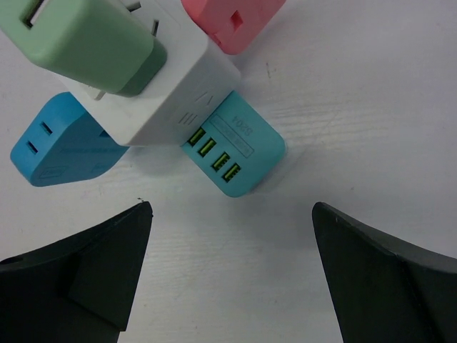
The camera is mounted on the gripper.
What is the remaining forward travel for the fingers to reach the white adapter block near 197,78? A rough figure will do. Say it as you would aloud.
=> one inch
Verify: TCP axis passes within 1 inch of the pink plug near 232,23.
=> nope
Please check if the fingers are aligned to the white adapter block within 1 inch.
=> nope
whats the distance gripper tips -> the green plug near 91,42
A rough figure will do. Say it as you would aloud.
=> four inches
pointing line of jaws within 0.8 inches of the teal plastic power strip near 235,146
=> yep
